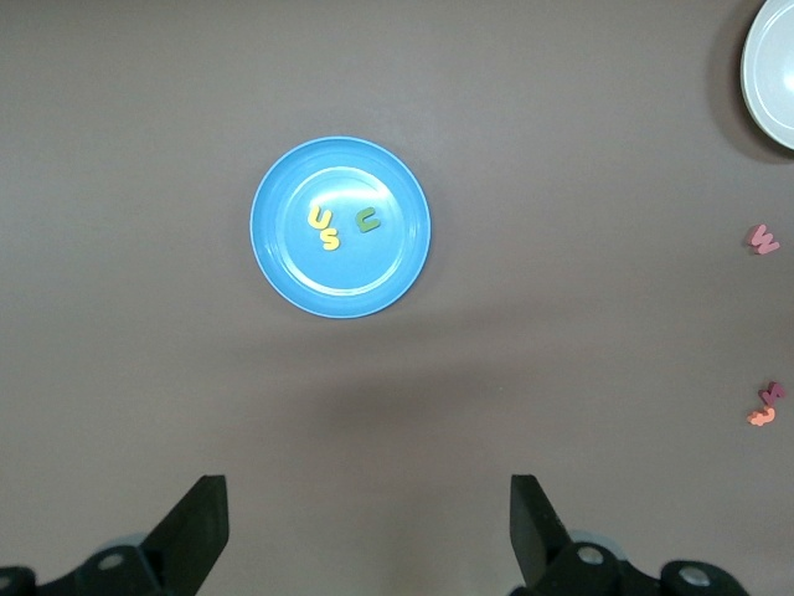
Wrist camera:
Input: What is the two-direction offset between the gripper axis and the blue plate near (x=340, y=216)?
Output: Left 2.3in / up 5.0in
Input: how much further does the gripper need to advance to be level with the blue plate near (x=340, y=216)
Output: Approx. 15.3in
